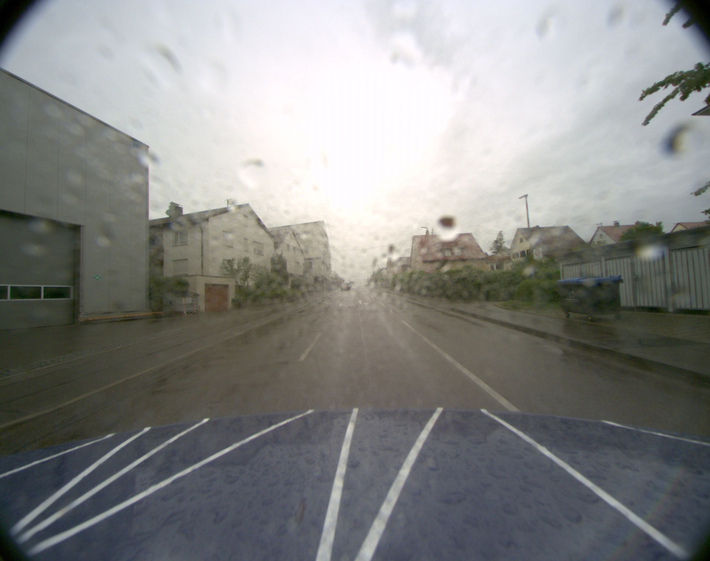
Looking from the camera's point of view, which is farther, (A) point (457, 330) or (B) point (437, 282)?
(B) point (437, 282)

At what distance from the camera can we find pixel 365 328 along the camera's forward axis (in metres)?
9.16

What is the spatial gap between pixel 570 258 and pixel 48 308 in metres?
23.3

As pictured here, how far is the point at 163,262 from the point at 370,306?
2056 cm

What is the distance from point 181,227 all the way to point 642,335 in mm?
29345

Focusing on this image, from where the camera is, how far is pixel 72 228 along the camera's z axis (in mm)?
12623

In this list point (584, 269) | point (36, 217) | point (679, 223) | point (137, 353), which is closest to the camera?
point (137, 353)

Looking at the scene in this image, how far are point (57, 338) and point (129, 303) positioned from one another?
20.7 feet

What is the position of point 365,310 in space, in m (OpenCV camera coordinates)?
(0.54, 1.59, 14.60)

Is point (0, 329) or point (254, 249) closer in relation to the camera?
point (0, 329)

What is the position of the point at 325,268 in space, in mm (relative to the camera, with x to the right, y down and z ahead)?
(-7679, -3853, 62859)

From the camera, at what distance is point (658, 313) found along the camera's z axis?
26.5ft

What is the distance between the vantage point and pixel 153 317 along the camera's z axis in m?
14.2

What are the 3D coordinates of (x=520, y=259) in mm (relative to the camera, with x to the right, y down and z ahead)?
(30369, -4409, 46204)

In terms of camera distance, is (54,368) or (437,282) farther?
(437,282)

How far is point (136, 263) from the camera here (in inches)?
589

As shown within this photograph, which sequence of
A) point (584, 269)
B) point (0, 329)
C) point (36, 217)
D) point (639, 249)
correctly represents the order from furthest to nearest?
point (36, 217) > point (0, 329) > point (584, 269) > point (639, 249)

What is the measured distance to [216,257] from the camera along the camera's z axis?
22.7 metres

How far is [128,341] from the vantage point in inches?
316

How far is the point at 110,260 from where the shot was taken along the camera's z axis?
13.7 m

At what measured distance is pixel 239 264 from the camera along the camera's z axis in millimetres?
22917

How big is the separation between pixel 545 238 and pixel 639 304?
43.1 meters

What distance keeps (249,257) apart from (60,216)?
1573 centimetres
